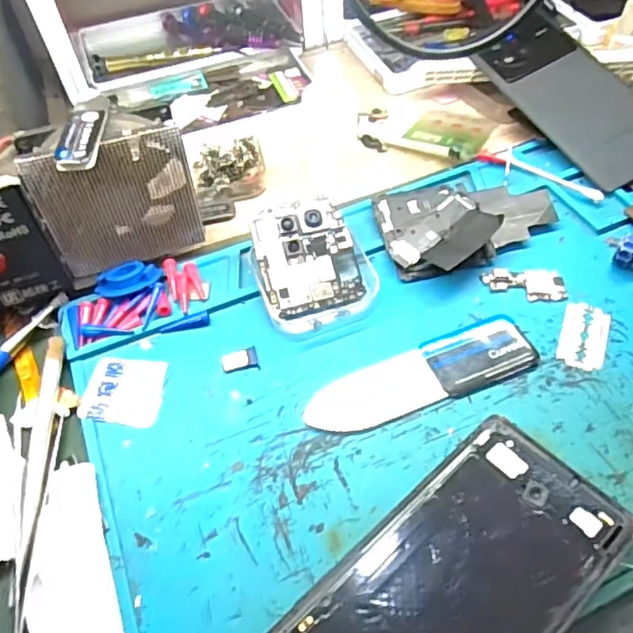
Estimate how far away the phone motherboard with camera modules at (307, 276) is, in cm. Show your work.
Edge pixels: (284, 201), (334, 323)
Actual size ~ 7.5 cm
Apparent size = sqrt((334 - 284)**2 + (323 - 201)**2) = 132 px
Focal length ~ 570 px
Depth = focal length * actual size / apparent size = 570 * 7.5 / 132 = 32.4 cm
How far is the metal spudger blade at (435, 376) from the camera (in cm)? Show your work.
Edge pixels: (304, 423), (527, 339)
Actual size ~ 12.0 cm
Apparent size = sqrt((527 - 304)**2 + (423 - 339)**2) = 238 px
Depth = focal length * actual size / apparent size = 570 * 12.0 / 238 = 28.7 cm
